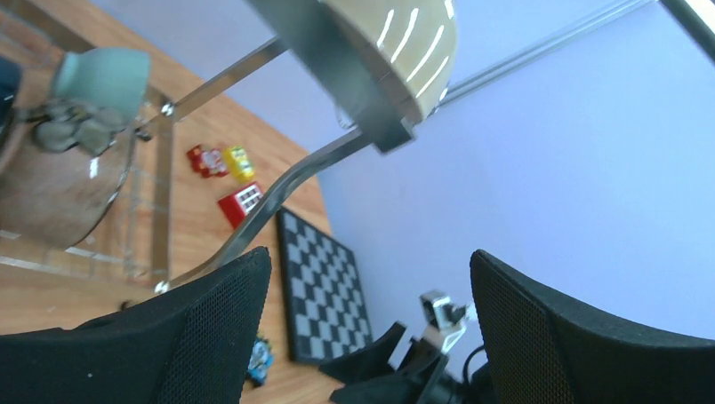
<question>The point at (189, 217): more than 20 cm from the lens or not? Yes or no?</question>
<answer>yes</answer>
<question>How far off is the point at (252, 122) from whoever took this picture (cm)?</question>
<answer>87.5</answer>
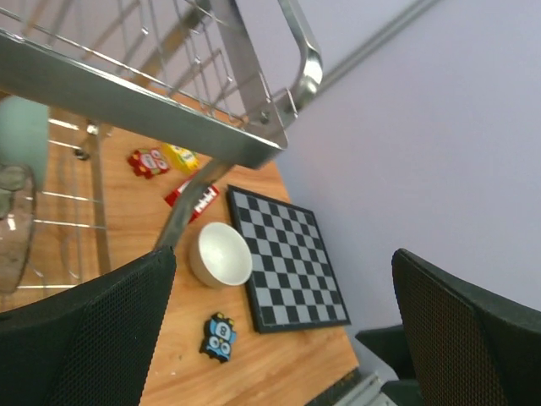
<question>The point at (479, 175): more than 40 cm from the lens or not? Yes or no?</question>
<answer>yes</answer>
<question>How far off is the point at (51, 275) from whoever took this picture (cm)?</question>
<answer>46.7</answer>
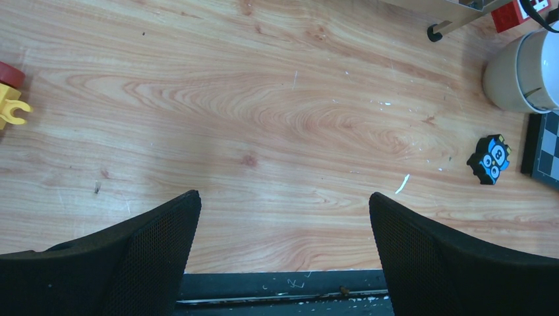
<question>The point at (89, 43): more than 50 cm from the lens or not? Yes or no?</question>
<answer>no</answer>
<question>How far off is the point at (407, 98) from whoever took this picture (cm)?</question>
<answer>37.9</answer>
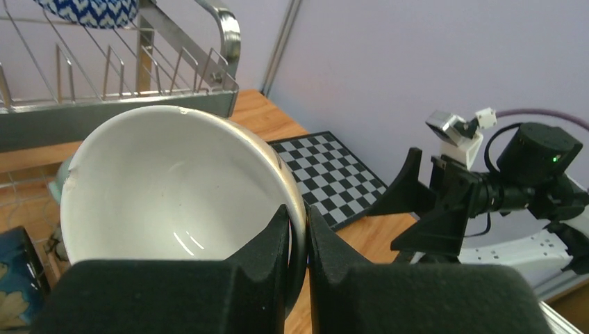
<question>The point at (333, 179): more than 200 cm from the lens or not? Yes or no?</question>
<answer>no</answer>
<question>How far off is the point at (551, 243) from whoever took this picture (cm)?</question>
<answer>55.2</answer>
